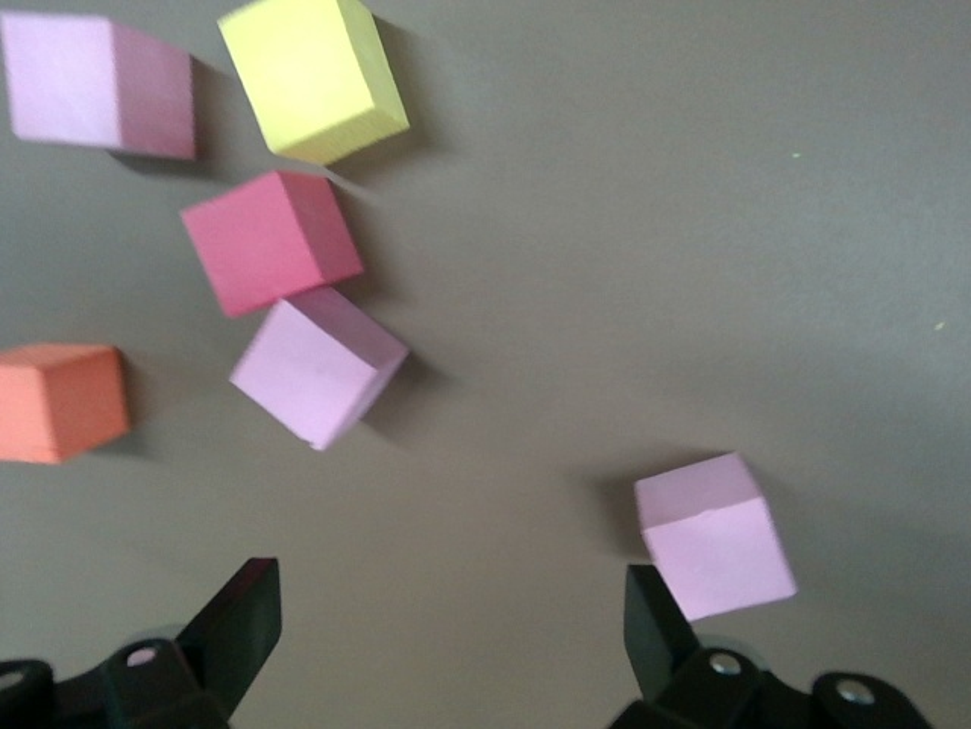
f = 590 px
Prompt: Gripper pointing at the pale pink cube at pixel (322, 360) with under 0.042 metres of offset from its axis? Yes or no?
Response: no

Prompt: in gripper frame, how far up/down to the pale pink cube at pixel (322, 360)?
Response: You'd move 0.054 metres up.

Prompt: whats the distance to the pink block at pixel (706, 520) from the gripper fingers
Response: roughly 0.179 metres

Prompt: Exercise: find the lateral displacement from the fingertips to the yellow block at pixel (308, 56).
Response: Maybe 0.076 metres left.

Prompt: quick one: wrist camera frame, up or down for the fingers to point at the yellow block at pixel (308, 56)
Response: I'd say up.

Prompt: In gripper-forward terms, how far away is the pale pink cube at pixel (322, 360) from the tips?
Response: 0.154 metres in the pointing direction.

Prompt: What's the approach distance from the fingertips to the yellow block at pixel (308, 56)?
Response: 0.130 metres in the pointing direction.

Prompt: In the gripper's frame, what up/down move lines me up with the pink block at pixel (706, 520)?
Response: Shift 0.025 metres down.

